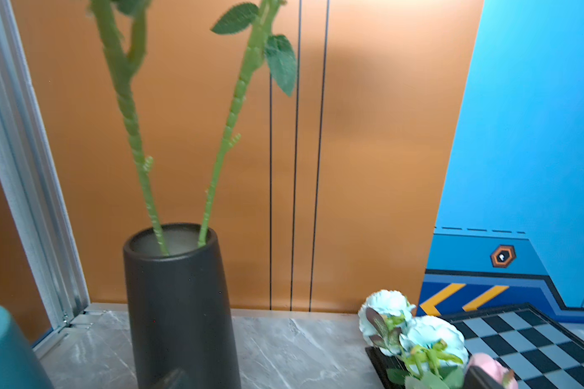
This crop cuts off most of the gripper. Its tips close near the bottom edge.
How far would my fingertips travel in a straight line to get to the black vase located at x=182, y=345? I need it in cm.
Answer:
It measures 18.5 cm.
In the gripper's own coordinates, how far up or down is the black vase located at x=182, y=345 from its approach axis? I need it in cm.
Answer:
It's 10.0 cm down in the gripper's frame.
